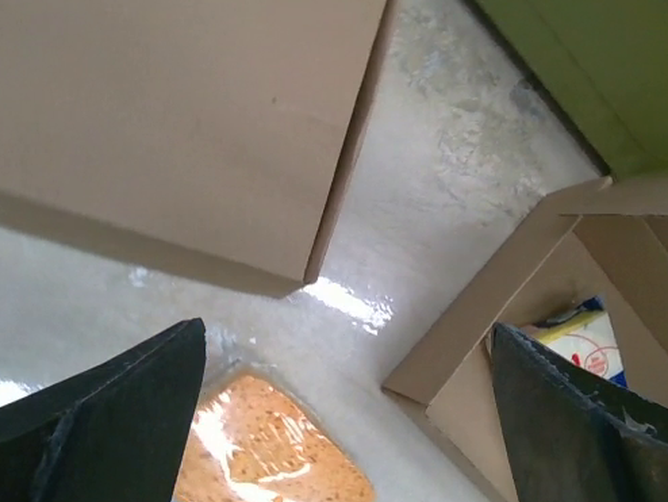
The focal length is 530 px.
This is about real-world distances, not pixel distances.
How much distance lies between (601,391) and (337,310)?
23.2 centimetres

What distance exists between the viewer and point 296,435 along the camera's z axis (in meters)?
0.273

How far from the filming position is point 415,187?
0.339m

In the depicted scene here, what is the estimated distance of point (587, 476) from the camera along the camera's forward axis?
0.265 ft

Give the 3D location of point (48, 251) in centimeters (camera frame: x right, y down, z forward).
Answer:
(-14.4, 0.0, 27.7)

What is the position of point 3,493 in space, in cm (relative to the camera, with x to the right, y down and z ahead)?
(-4.2, 3.1, 7.0)

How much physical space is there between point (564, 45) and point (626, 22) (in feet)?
0.156

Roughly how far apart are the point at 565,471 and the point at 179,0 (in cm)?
24.2

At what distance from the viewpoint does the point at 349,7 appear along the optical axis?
0.266m

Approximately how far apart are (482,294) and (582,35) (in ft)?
0.531

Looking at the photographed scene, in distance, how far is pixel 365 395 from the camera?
0.320m

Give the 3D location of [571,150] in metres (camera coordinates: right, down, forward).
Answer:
(0.176, -0.074, 0.378)

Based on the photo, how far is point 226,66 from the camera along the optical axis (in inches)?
9.71

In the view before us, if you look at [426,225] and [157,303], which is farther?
[426,225]

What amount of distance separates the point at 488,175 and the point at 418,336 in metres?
0.121

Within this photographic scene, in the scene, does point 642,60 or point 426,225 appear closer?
point 642,60

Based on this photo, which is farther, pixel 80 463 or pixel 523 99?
pixel 523 99

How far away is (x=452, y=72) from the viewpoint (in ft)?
1.157

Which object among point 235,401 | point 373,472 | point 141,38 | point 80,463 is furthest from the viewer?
point 373,472

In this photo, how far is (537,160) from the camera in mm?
369

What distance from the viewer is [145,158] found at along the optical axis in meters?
0.234

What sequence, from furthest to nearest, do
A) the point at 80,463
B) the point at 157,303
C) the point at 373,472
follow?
1. the point at 373,472
2. the point at 157,303
3. the point at 80,463

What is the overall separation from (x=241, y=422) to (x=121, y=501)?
0.169 m
